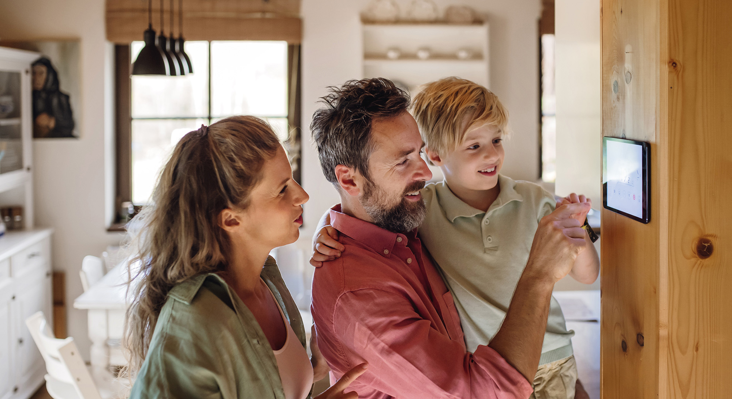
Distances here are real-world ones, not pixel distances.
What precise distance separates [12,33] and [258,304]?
12.3 ft

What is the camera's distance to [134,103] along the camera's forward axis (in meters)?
4.17

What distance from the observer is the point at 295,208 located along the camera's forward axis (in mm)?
1139

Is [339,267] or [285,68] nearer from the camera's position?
[339,267]

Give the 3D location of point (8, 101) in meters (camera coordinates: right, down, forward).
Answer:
(-2.22, -0.61, 3.55)

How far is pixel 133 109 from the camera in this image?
4.17m

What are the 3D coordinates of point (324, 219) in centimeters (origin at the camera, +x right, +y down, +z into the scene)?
(-10, 5, 144)

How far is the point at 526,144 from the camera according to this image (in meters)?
4.14

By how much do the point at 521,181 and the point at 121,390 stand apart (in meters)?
1.60

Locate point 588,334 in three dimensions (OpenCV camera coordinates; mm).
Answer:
(968, 587, 2484)

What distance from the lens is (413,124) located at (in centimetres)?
127

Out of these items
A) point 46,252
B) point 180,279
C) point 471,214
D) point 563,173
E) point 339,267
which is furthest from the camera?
point 46,252

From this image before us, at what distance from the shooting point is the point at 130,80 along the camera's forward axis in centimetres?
413

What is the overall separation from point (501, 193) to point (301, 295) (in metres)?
2.55

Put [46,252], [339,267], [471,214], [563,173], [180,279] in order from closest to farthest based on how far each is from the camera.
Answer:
1. [180,279]
2. [339,267]
3. [471,214]
4. [563,173]
5. [46,252]

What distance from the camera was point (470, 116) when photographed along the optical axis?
55.7 inches

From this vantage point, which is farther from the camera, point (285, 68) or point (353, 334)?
point (285, 68)

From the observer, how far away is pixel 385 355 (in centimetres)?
108

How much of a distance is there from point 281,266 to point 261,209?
116 inches

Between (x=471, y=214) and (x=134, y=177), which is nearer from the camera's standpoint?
(x=471, y=214)

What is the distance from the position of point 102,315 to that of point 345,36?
240cm

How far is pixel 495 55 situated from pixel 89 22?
2844 millimetres

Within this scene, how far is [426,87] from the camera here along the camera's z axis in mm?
1522
